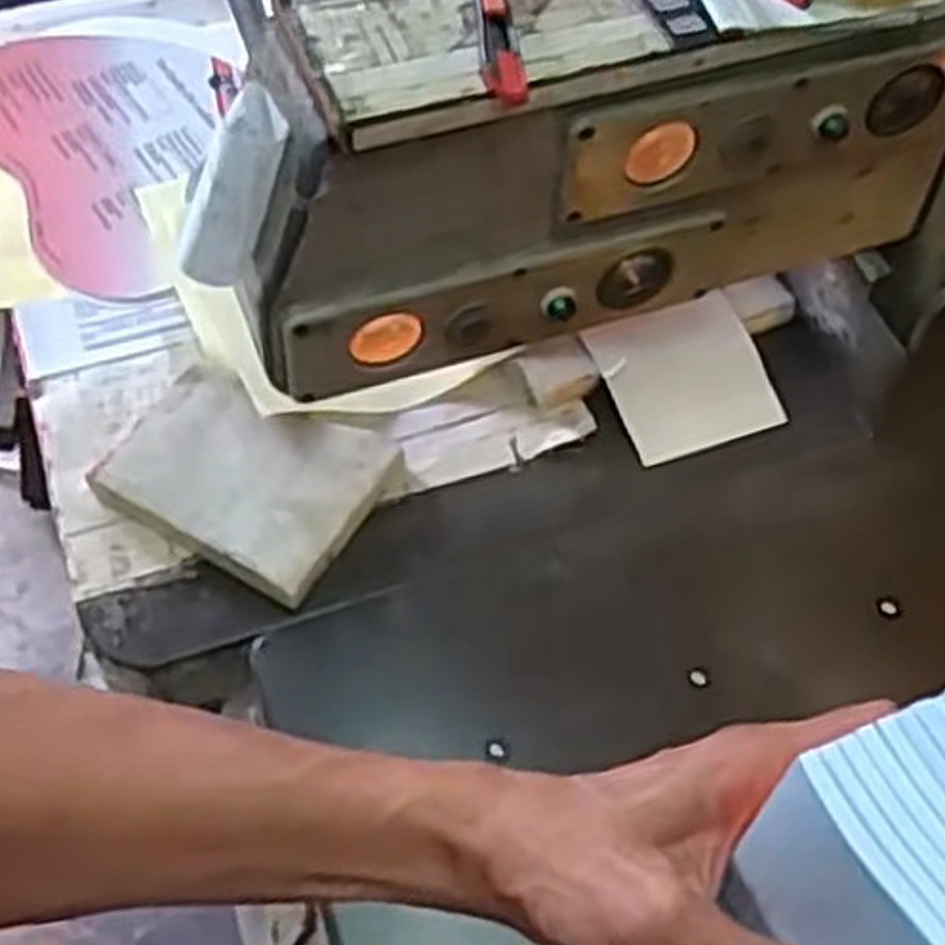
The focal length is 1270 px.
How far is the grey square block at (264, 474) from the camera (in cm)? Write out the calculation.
Endpoints: (145, 412), (355, 533)
True span ≈ 13.9 cm
Span in the image = √((355 - 145)² + (533 - 412)²) = 242 px
Distance from the camera = focal length × true span / span in the image = 1270 × 13.9 / 242 = 72.9 cm
